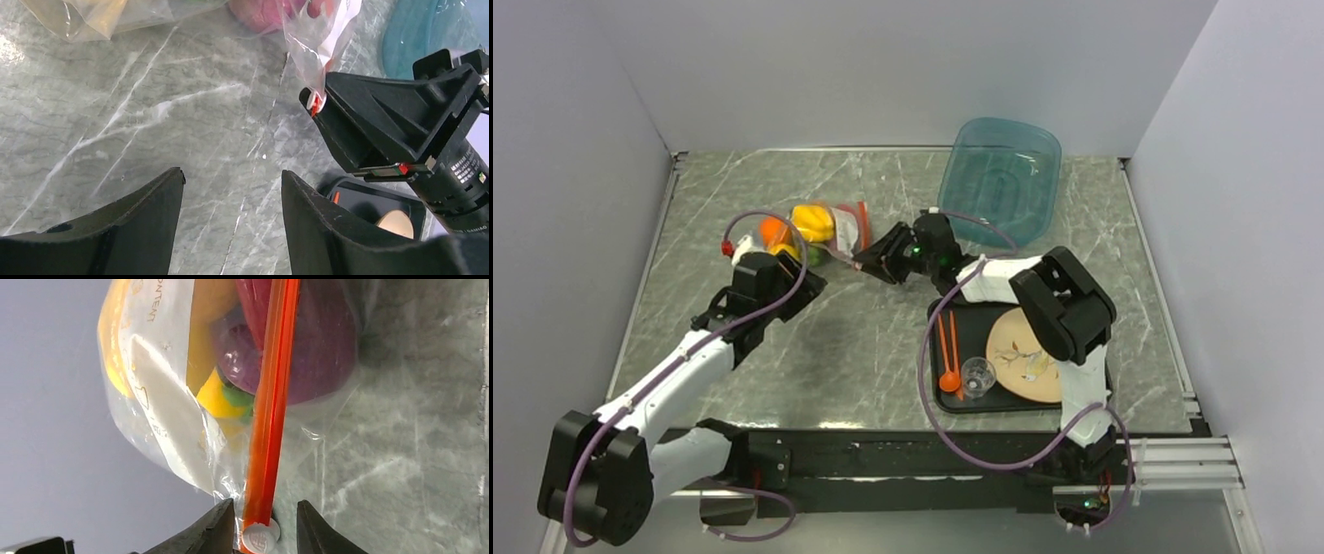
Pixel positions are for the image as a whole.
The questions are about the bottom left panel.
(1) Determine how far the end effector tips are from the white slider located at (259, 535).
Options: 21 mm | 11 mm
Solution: 21 mm
